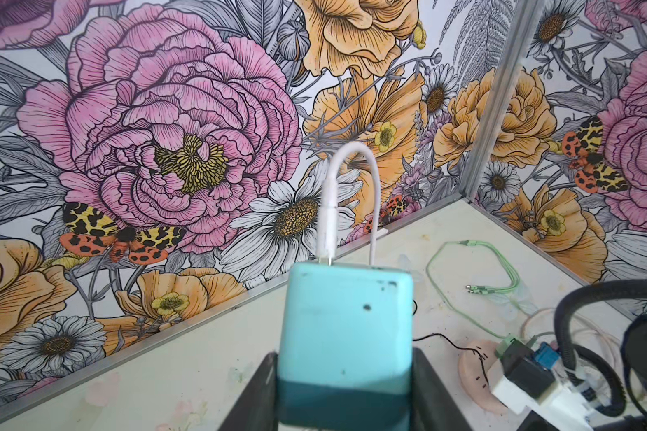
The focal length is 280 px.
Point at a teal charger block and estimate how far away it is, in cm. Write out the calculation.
Pixel: (346, 351)
Opposite edges: (280, 343), (412, 354)
Size in pixels = sqrt((412 - 280)^2 + (354 - 343)^2) = 132 px
Physical size: about 4.0 cm
Distance = focal length * physical size / size in pixels = 280 * 4.0 / 132 = 8.5 cm
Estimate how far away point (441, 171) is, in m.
0.793
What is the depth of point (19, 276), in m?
0.390
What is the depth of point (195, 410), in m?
0.452
